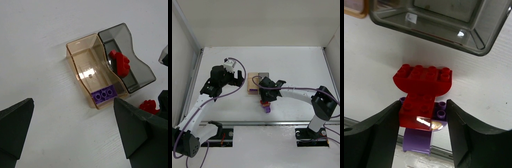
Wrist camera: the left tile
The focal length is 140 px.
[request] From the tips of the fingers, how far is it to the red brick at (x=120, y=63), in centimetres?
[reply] Close to 24.1 cm.
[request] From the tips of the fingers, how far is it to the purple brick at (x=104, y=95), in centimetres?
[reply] Close to 20.0 cm.
